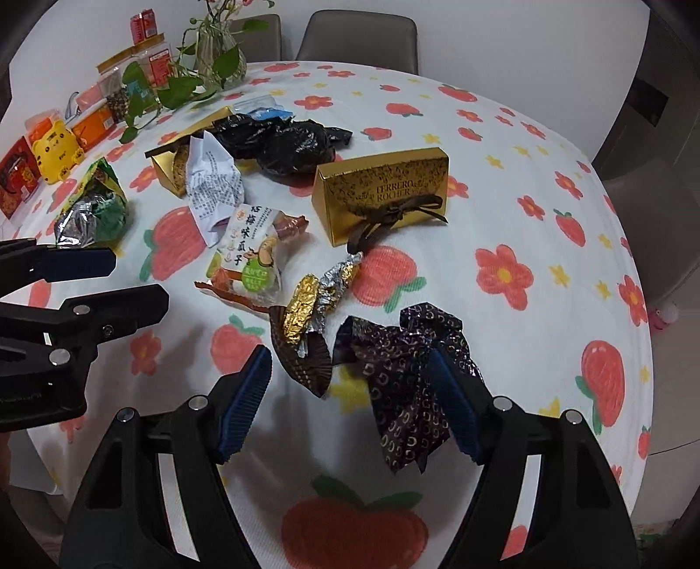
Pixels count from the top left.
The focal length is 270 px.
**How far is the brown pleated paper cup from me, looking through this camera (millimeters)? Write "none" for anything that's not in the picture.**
It's 126 mm away.

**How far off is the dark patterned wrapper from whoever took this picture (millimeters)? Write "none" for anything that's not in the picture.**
It's roughly 114 mm from the lens.

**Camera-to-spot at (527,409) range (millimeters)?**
About 130 mm from the camera.

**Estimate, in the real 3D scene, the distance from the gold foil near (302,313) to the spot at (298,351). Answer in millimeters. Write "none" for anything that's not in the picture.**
Best guess: 19 mm.

